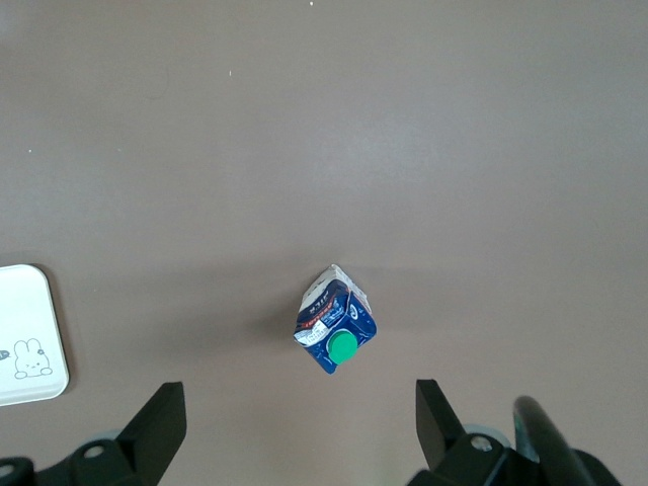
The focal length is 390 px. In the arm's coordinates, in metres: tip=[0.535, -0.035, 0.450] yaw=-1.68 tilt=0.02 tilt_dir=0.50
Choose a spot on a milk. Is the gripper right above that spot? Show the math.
Milk: pixel (338, 332)
Going straight down, the gripper lands at: (319, 253)
Offset right in the image ≈ 0.024 m
Offset up in the image ≈ -0.062 m
Image right, in the arm's axes = (cos(yaw), sin(yaw)) = (cos(-1.68), sin(-1.68)) = (-0.109, -0.994)
Image up, in the arm's axes = (-sin(yaw), cos(yaw)) = (0.994, -0.109)
Move = offset right × image right + offset up × image up = 0.024 × (-0.109, -0.994) + (-0.062) × (0.994, -0.109) = (-0.064, -0.017) m
Goal = tip + move = (0.535, -0.035) + (-0.064, -0.017) = (0.471, -0.052) m
Length of the move = √((-0.064)² + (-0.017)²) = 0.066 m
Lined up (within 0.02 m)? 0.066 ≥ 0.02, so no
